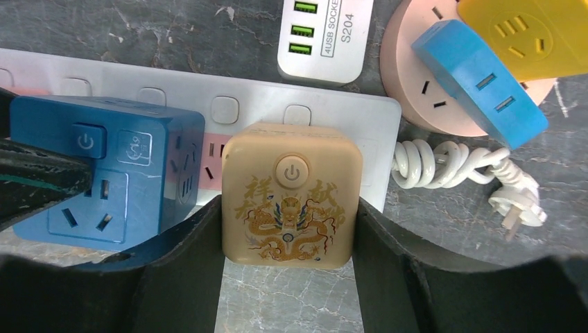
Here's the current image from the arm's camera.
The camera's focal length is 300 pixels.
Given the yellow cube @ (527, 31) and the blue cube plug @ (104, 180), return the one farther from the camera.
Answer: yellow cube
Given the pink round socket @ (409, 90) and the light blue adapter @ (478, 80), return the one farther from the camera.
Answer: pink round socket
Given the spot at (49, 218) and the white USB charger @ (322, 38), return the one farther from the camera.
Answer: white USB charger @ (322, 38)
Given the strip @ (374, 132) and the spot at (168, 225), return the one farther from the camera.
Answer: strip @ (374, 132)
Given the spot at (206, 207) and the spot at (153, 75), return the one farther from the camera.
Answer: spot at (153, 75)
Distance between the white USB charger @ (322, 38) and the pink round socket @ (409, 90) please
Measure in cm. A rough figure will do. Number only.
Answer: 6
ok so the spot at (45, 14) and the spot at (111, 219), which one is further away from the camera in this shot
Answer: spot at (45, 14)
Quick sanity check: the spot at (411, 48) more than 38 centimetres out from the camera? Yes or no?
Answer: no
